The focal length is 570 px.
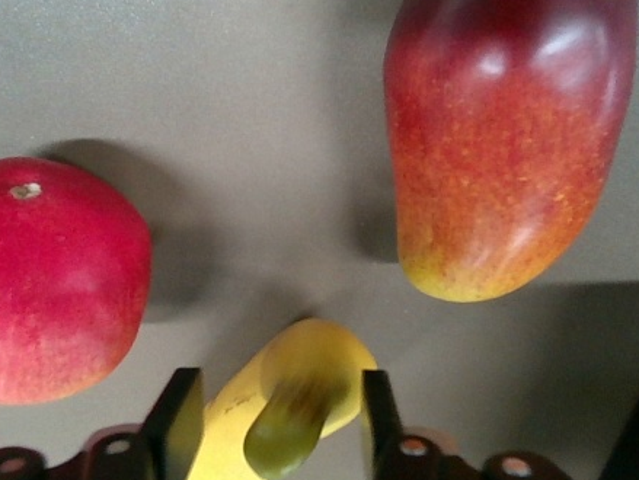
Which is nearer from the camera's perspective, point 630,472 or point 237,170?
point 237,170

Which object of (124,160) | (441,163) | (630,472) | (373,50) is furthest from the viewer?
(630,472)

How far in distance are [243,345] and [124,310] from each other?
0.076 meters

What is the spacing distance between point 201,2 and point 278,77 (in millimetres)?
35

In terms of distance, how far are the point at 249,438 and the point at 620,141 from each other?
0.524 feet

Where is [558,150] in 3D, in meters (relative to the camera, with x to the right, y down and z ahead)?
(0.061, -0.023, 0.143)

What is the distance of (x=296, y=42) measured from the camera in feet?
0.609

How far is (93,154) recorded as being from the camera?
206 mm

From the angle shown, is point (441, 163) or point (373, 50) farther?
point (373, 50)

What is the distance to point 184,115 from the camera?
19.8 centimetres

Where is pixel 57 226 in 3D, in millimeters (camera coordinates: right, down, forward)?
(-76, -4, 162)

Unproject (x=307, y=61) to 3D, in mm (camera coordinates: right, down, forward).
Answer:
(-4, -61, 188)

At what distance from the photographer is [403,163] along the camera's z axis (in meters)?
0.164

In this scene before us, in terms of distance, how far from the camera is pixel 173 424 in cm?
13.5

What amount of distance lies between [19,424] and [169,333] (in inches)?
3.80

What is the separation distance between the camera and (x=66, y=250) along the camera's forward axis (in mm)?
161

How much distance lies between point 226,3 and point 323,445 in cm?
19.7

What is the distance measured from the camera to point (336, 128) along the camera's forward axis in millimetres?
199

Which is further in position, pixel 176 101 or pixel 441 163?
pixel 176 101

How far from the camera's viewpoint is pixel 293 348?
17.0 centimetres

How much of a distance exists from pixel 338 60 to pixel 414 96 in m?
0.049

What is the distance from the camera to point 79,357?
17.0 cm

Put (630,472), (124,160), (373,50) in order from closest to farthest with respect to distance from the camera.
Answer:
1. (373,50)
2. (124,160)
3. (630,472)
